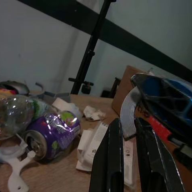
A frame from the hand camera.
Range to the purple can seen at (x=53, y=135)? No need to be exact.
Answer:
254 mm
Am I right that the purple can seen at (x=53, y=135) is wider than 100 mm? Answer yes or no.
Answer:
No
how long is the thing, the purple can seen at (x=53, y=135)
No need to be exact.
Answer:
97 mm
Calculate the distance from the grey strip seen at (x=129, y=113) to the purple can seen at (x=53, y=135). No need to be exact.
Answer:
189 mm
